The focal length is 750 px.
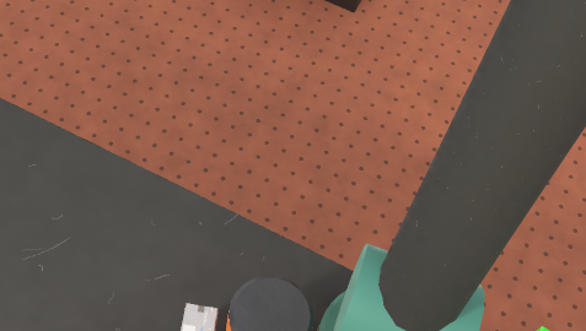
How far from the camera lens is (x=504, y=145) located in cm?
45.4

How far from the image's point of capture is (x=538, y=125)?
1.434 feet

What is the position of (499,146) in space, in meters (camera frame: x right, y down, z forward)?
(0.123, -0.011, 0.456)

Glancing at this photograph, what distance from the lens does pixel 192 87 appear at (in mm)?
1733

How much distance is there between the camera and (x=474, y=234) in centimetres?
51.0

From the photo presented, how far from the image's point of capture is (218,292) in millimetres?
760

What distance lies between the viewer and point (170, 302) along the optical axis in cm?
74.8

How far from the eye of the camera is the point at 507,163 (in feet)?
1.51

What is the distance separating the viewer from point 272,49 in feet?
5.96

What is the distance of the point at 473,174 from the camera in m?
0.48
